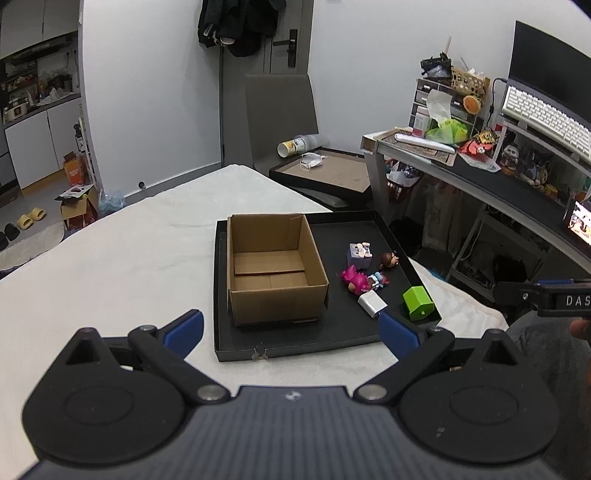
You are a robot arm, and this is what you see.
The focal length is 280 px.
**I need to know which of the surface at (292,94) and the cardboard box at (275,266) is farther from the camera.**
the surface at (292,94)

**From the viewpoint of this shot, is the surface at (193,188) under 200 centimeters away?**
yep

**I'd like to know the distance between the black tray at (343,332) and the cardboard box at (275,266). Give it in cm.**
around 19.1 centimeters

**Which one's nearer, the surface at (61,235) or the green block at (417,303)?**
the green block at (417,303)

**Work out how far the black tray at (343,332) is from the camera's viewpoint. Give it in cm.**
around 45.1 centimeters

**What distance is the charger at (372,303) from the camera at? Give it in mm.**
around 481 millimeters

